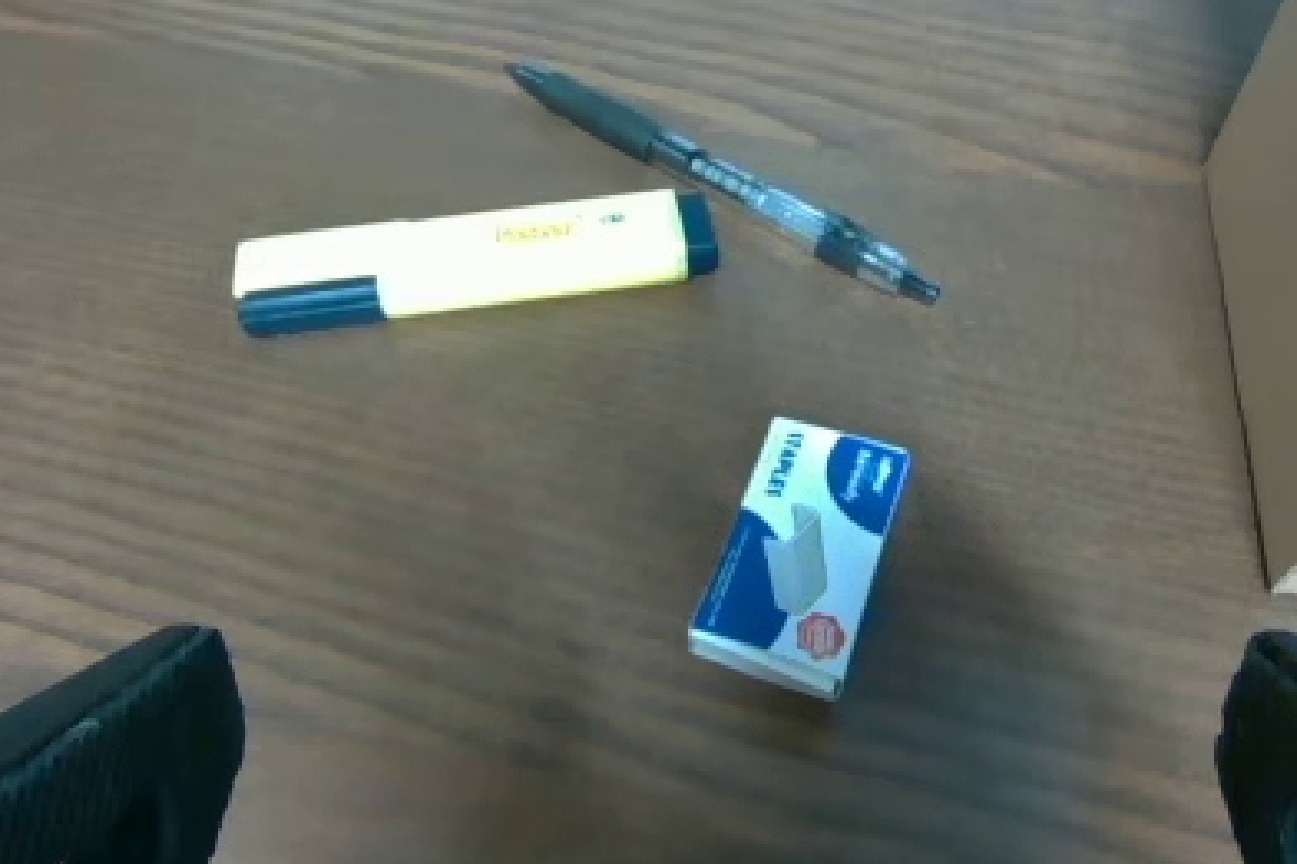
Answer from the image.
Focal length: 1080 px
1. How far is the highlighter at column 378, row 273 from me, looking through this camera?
26 centimetres
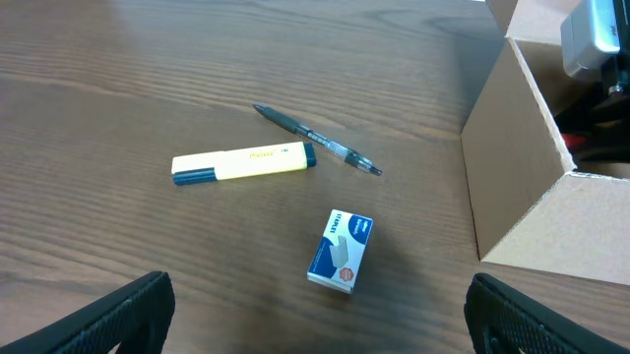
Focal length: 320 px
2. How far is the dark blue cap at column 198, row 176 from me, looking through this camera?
26 centimetres
